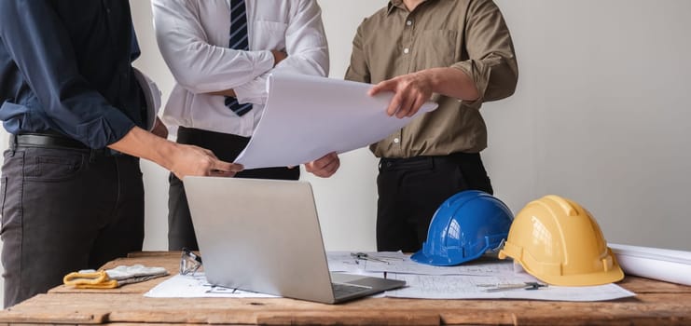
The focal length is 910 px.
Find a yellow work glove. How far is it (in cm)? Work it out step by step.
Position in the image: (112, 277)
Endpoints: (62, 281), (167, 271)
Size in pixels = √((167 − 62)² + (281 − 271)²) = 105 px
True size ≈ 22.2 cm
Distance = focal length × true size ÷ size in pixels = 910 × 22.2 ÷ 105 = 192.4 cm
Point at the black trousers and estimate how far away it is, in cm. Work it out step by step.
Position in the image: (223, 153)
Endpoints: (168, 248), (248, 138)
Size in pixels = √((248 − 168)² + (248 − 138)²) = 136 px
True size ≈ 38.4 cm
Distance = focal length × true size ÷ size in pixels = 910 × 38.4 ÷ 136 = 256.9 cm
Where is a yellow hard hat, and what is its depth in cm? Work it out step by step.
Position in the image: (560, 244)
Endpoints: (514, 220), (623, 276)
Size in pixels = √((623 − 514)² + (276 − 220)²) = 123 px
True size ≈ 26.3 cm
Distance = focal length × true size ÷ size in pixels = 910 × 26.3 ÷ 123 = 194.6 cm
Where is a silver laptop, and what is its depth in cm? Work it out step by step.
Position in the image: (269, 240)
Endpoints: (185, 190), (397, 287)
Size in pixels = √((397 − 185)² + (287 − 190)²) = 233 px
True size ≈ 46.3 cm
Distance = focal length × true size ÷ size in pixels = 910 × 46.3 ÷ 233 = 180.8 cm
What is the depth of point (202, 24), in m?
2.627
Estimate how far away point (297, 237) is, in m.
1.748
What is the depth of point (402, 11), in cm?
292.0
